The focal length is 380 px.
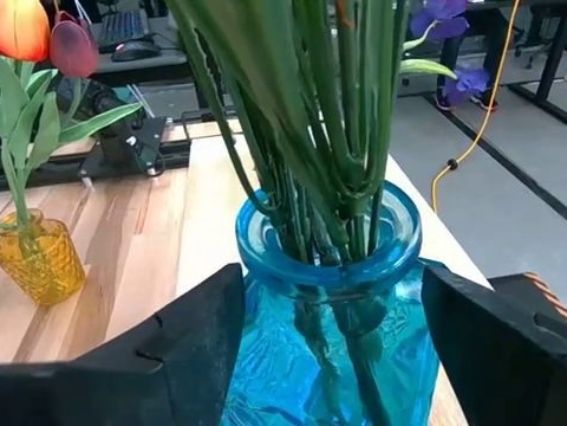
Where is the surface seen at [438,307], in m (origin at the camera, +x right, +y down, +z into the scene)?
(0.038, 0.023, 0.092)

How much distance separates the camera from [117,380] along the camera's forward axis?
46 mm

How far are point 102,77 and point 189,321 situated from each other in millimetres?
1102

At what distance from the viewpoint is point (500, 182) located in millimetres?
2027

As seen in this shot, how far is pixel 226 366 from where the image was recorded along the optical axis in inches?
3.47

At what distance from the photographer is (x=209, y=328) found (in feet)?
0.252

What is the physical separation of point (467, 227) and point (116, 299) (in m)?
1.698

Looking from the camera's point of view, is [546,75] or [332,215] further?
[546,75]

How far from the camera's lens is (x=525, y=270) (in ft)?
5.019

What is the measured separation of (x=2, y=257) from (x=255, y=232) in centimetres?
42.4

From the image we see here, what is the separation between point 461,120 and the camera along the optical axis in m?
2.654

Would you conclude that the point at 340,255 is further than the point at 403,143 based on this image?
No

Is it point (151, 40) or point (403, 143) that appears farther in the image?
point (403, 143)

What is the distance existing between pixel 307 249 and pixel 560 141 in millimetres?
2865

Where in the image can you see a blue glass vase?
(330, 343)

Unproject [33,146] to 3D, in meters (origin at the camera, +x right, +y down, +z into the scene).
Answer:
(-0.220, -0.059, 0.346)

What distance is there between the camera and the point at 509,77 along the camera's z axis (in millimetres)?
3045

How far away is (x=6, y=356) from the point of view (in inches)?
15.60
